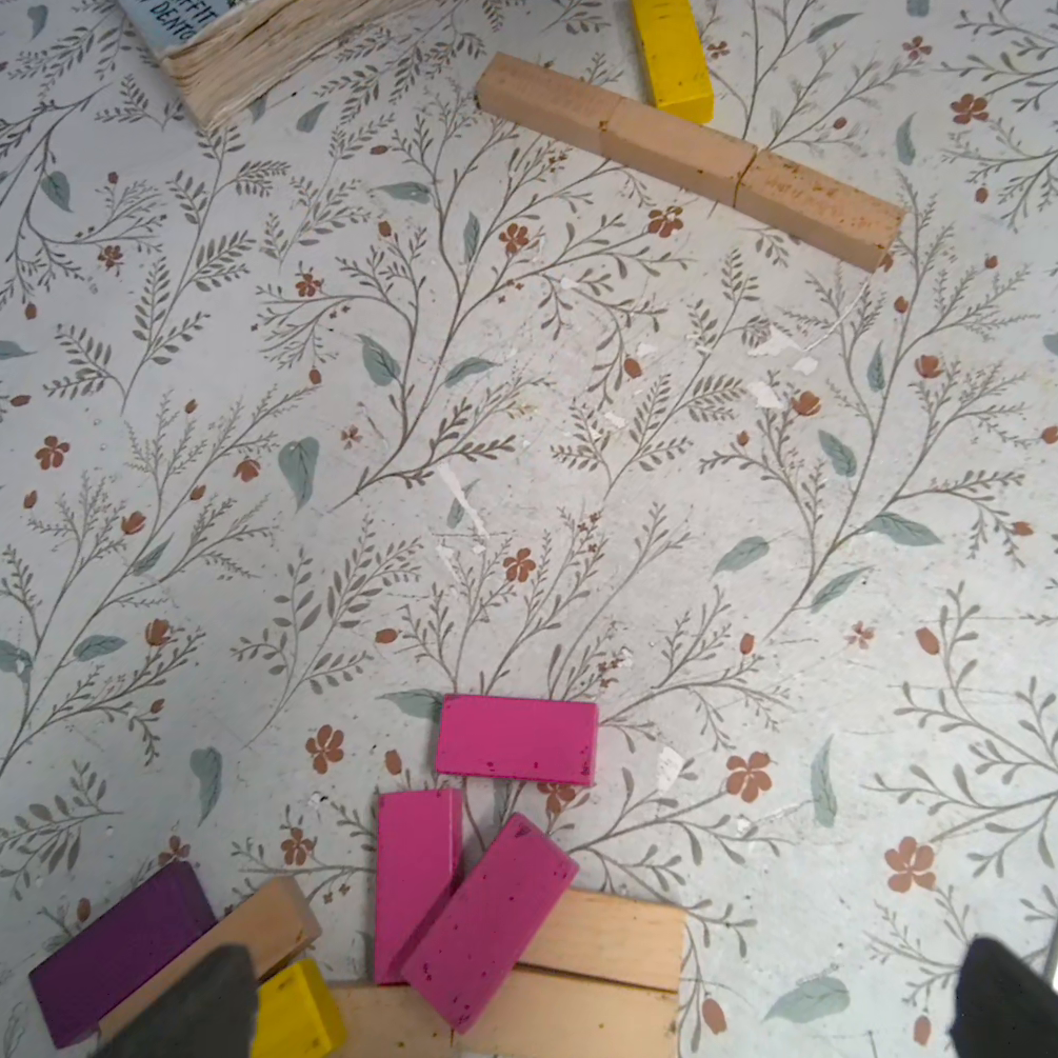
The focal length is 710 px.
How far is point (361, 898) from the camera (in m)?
0.267
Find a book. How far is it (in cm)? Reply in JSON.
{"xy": [232, 14], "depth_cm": 36.0}
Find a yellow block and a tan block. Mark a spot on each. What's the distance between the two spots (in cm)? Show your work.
Yellow block: at (674, 54), depth: about 36.1 cm
Tan block: at (793, 198), depth: about 32.9 cm
Gap across the image: about 9.9 cm
Depth gap = 36.1 - 32.9 = 3.2 cm
Distance = sqrt(gap across the image^2 + depth gap^2) = sqrt(9.9^2 + 3.2^2) = 10.4 cm
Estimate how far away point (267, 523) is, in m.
0.317
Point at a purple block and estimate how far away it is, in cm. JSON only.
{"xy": [84, 979], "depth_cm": 25.4}
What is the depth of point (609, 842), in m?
0.266
